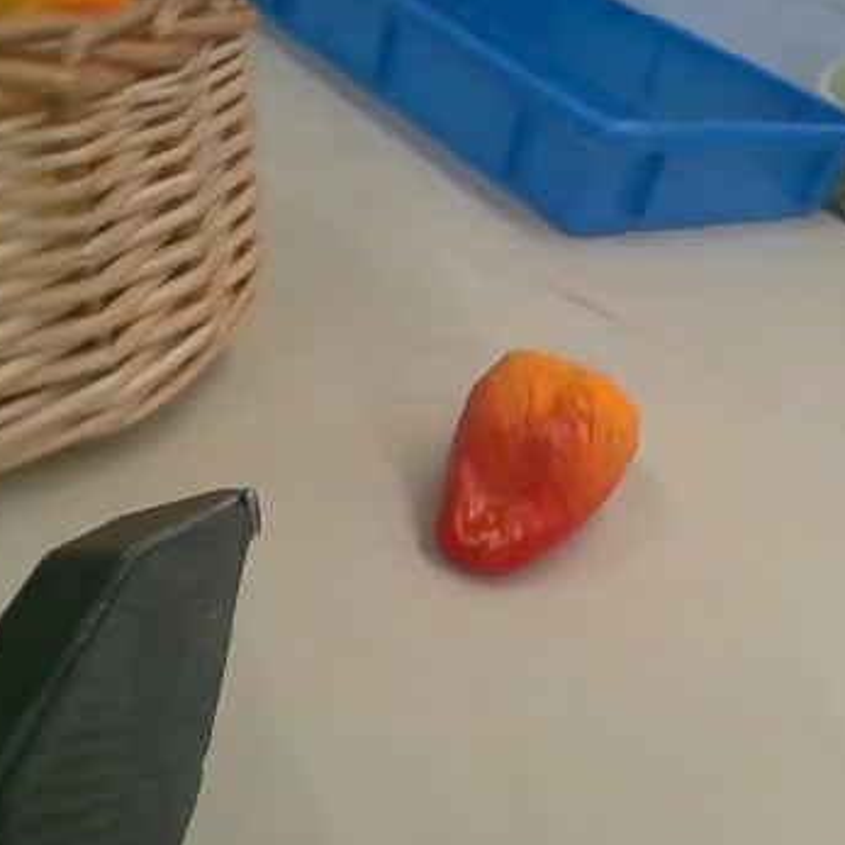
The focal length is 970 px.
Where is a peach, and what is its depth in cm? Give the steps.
Pixel: (536, 459)
Endpoints: (492, 574), (576, 363)
Apparent span = sqrt((576 - 492)^2 + (574 - 363)^2) = 227 px
Real span: about 6.2 cm
Depth = focal length * real span / apparent span = 970 * 6.2 / 227 = 26.5 cm
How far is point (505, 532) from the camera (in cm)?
25.2
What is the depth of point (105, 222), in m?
0.207
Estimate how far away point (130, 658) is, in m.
0.071
